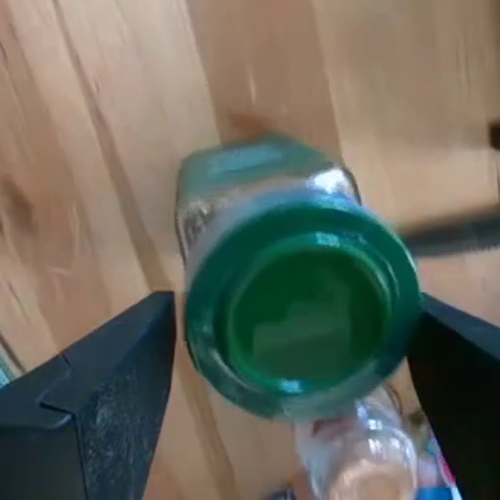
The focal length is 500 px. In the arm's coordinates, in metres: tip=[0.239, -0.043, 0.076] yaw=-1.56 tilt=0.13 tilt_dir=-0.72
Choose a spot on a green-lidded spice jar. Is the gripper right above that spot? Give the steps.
Green-lidded spice jar: at (301, 303)
Spot straight below the gripper: (292, 311)
Offset right in the image: about -0.002 m
Offset up in the image: about 0.010 m
Image right, in the arm's axes = (cos(yaw), sin(yaw)) = (cos(-1.56), sin(-1.56)) = (0.011, -1.000)
Image up, in the arm's axes = (-sin(yaw), cos(yaw)) = (1.000, 0.011)
Move = offset right * image right + offset up * image up = -0.002 * (0.011, -1.000) + 0.010 * (1.000, 0.011) = (0.010, 0.002) m
New position = tip + move = (0.239, -0.043) + (0.010, 0.002) = (0.249, -0.041) m
Length of the move = sqrt(0.010^2 + 0.002^2) = 0.010 m
Lined up (within 0.02 m)? 0.010 < 0.02, so yes
